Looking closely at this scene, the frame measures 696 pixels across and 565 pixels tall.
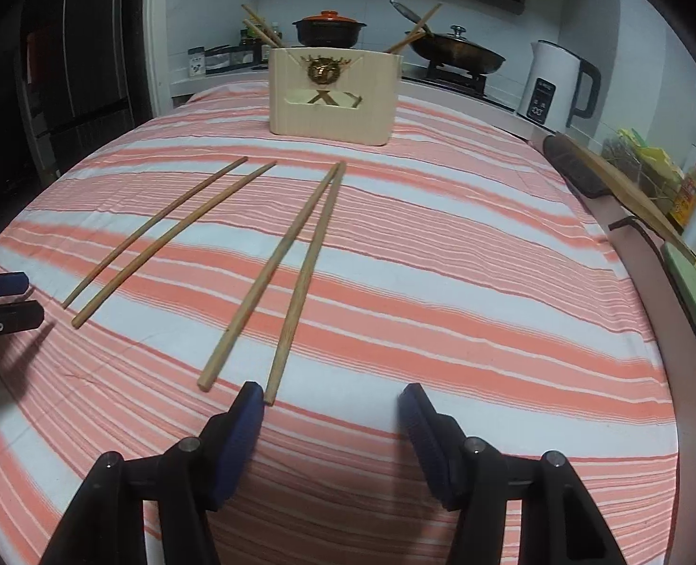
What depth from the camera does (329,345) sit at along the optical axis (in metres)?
0.139

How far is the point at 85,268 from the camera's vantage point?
15.9cm

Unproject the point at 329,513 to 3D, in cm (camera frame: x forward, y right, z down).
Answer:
(8.5, -0.6, 8.7)

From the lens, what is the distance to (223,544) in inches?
2.68

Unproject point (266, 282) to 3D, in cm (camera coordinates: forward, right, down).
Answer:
(16.1, -4.6, -0.1)

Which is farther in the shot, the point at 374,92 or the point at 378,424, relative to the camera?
the point at 374,92

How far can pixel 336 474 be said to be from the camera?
3.80 inches

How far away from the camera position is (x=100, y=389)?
101mm

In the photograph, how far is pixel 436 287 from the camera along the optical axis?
0.173 m

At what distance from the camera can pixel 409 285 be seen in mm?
172

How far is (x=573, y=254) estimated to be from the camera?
22.5 cm

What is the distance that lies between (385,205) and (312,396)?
166 millimetres

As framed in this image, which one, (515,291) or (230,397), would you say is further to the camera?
(515,291)

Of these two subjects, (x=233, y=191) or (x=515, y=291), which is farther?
(x=233, y=191)

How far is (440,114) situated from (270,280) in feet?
1.894

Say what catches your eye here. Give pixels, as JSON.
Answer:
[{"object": "pot", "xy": [328, 26]}, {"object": "pan", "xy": [456, 52]}, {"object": "white kettle", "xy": [556, 93]}]

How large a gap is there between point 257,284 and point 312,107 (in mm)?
266

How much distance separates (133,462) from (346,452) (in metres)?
0.081
